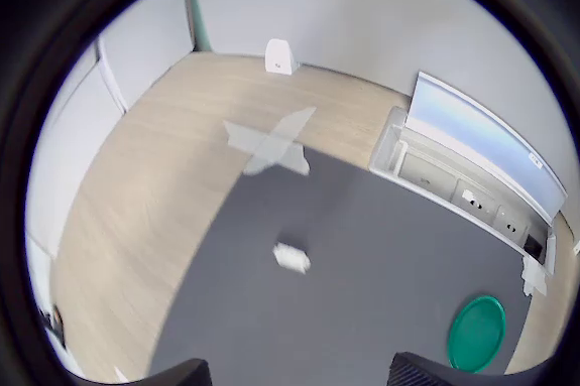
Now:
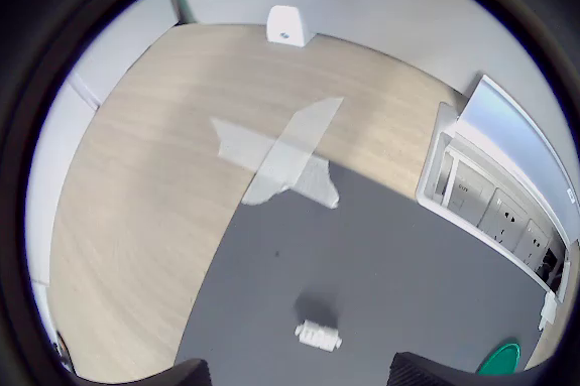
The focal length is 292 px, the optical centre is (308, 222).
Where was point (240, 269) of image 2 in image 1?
[237, 216]
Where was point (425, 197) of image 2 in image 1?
[376, 168]
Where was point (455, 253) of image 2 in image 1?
[404, 206]
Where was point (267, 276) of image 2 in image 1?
[256, 220]
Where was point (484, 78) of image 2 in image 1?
[420, 74]
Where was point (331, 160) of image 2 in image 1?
[305, 145]
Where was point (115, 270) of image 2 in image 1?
[133, 228]
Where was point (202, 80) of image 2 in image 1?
[215, 96]
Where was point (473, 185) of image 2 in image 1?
[423, 165]
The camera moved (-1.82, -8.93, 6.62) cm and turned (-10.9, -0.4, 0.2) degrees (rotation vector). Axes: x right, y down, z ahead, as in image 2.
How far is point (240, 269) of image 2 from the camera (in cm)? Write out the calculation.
Same point in image 1: (237, 216)
Lens distortion: small
Corrected for the turn = (237, 216) rotated by (10.9, 0.4, -0.2) degrees = (237, 160)
Disparity in y = 160 - 269 = -109 px
Pixels from centre = 160 - 222 = -62 px
Depth = (focal length * move down - pixels from centre * move ahead) / disparity = (292 * (-8.93) - (-62) * 6.62) / (-109) = (-2607.56 - (-410.44)) / (-109) = -2197.12 / (-109) = 20.2 cm
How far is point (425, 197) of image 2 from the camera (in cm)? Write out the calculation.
Same point in image 1: (376, 168)
Lens distortion: too large to triangulate
Depth by eye ≈ 20.1 cm
